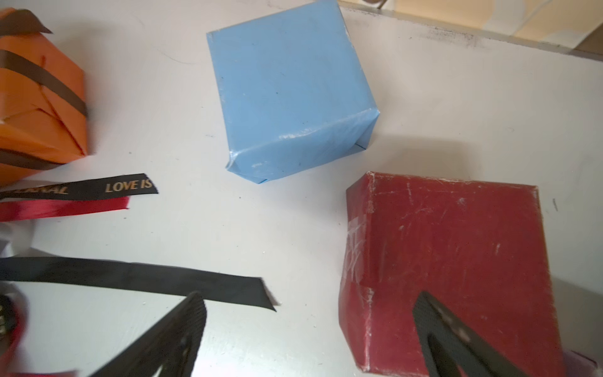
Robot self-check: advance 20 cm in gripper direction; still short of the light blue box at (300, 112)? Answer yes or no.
No
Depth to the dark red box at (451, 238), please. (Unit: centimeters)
Approx. 15.8 cm
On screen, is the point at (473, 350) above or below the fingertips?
Below
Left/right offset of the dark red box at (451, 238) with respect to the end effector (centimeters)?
Right: 10.7 cm
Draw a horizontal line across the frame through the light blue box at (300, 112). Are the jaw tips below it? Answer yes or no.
Yes
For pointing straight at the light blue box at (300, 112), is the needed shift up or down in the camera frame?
Up
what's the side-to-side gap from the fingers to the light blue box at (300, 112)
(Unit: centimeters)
Left: 0.7 cm
